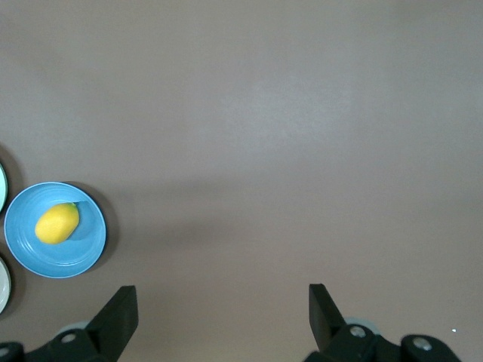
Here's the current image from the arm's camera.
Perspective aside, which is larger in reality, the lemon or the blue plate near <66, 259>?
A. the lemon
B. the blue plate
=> B.
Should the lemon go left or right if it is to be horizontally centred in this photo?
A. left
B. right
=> B.
